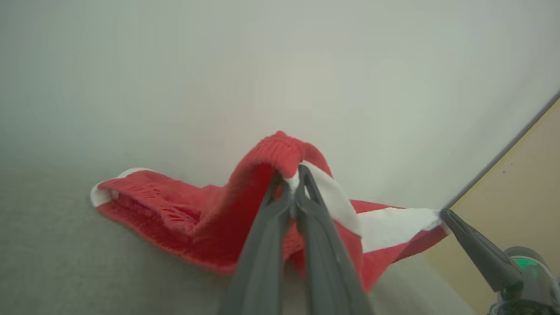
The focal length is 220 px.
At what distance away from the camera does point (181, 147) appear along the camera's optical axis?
0.34 metres

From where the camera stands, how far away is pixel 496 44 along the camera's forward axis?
1.648 feet

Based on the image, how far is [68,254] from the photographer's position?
0.11 metres

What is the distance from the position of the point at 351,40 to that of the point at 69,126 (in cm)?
42.9

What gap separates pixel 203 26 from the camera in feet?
0.90

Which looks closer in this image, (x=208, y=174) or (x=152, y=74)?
(x=152, y=74)

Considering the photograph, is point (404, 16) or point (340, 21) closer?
point (340, 21)

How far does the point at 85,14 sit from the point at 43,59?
6.8 cm

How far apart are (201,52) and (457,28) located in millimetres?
531

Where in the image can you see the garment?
[174, 219]

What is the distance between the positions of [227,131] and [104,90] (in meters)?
0.17

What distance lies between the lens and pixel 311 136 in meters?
0.44

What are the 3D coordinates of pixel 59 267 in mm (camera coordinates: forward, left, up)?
(101, 110, -55)

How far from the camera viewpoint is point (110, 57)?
249 mm

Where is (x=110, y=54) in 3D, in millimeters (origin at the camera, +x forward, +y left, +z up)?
(248, 196, 119)

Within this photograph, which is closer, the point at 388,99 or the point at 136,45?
the point at 136,45

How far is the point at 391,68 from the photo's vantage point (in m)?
0.44

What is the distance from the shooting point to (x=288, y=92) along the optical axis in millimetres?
373
